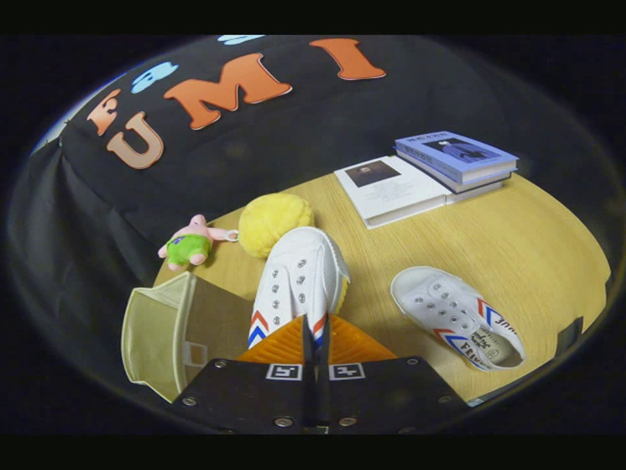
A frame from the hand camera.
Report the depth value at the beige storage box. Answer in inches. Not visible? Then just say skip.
10.7 inches
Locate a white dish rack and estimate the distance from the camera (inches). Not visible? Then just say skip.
skip
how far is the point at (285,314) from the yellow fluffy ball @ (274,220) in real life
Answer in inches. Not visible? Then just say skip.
9.5 inches
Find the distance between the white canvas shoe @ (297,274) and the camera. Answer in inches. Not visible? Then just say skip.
6.1 inches
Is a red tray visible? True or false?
false
